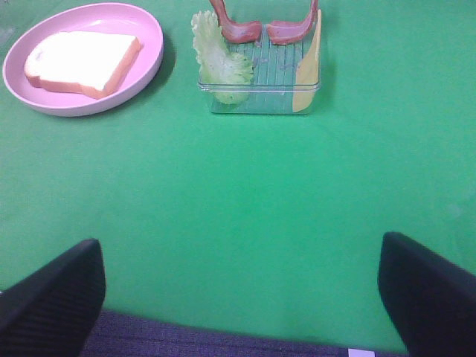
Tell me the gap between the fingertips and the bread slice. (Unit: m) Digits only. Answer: 0.425
